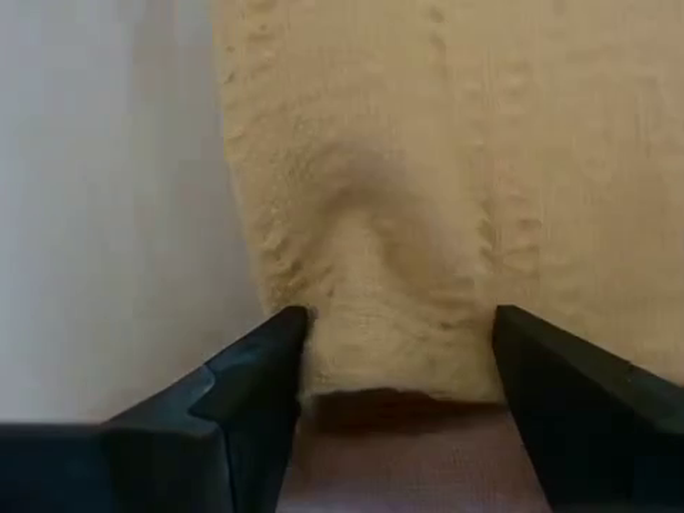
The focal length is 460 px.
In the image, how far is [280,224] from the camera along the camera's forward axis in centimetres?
10.8

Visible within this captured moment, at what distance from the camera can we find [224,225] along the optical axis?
109 millimetres

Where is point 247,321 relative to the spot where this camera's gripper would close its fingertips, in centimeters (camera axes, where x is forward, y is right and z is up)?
(0.2, -3.7, 0.3)

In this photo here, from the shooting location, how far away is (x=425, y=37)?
107 mm

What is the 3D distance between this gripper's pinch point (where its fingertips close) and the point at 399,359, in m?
0.007

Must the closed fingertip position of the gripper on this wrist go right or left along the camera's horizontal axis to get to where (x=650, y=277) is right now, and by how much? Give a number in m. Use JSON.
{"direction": "right", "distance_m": 0.060}

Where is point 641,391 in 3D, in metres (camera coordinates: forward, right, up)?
(0.065, 0.044, -0.020)

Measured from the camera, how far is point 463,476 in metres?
0.107

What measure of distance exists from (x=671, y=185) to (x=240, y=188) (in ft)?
0.337

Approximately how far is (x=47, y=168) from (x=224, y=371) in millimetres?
71

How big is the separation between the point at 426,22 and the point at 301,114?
37 millimetres

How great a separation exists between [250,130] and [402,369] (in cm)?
6.5

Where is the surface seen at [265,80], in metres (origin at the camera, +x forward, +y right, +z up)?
(0.106, -0.017, 0.040)

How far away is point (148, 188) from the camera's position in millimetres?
108

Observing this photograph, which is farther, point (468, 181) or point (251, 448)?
point (468, 181)

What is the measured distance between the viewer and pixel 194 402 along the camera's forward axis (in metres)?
0.063

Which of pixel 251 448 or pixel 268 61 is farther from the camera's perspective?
pixel 268 61

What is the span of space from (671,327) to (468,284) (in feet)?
0.170

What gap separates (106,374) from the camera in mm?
112

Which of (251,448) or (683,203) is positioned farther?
(683,203)

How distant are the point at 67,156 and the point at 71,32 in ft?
0.090

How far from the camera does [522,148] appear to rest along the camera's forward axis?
0.108 meters

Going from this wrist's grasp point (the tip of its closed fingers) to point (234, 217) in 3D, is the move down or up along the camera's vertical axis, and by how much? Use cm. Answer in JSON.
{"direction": "up", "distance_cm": 2.7}

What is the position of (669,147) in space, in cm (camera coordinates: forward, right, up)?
(10.7, 7.9, 2.6)

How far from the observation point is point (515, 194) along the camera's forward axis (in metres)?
0.107
